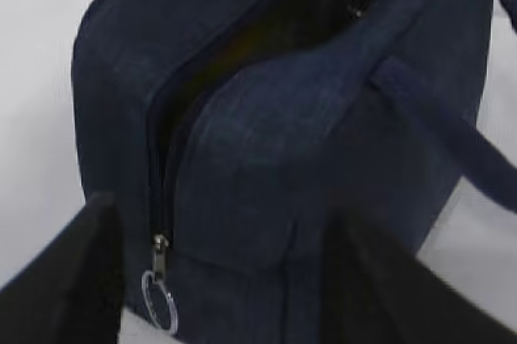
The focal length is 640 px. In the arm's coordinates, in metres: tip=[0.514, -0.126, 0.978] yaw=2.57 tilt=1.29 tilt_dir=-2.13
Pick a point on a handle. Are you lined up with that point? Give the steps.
Handle: pixel (516, 189)
Going straight down, the gripper lands: below the image
Offset right in the image ~ 0.104 m
Offset up in the image ~ 0.074 m
Image right, in the arm's axes = (cos(yaw), sin(yaw)) = (cos(2.57), sin(2.57)) = (-0.841, 0.541)
Image up, in the arm's axes = (-sin(yaw), cos(yaw)) = (-0.541, -0.841)
Move = offset right * image right + offset up * image up = 0.104 * (-0.841, 0.541) + 0.074 * (-0.541, -0.841) = (-0.127, -0.006) m
New position = tip + move = (0.514, -0.126) + (-0.127, -0.006) = (0.387, -0.132) m
Length of the move = sqrt((-0.127)**2 + (-0.006)**2) = 0.127 m
Lined up (within 0.02 m)? 0.127 >= 0.02, so no
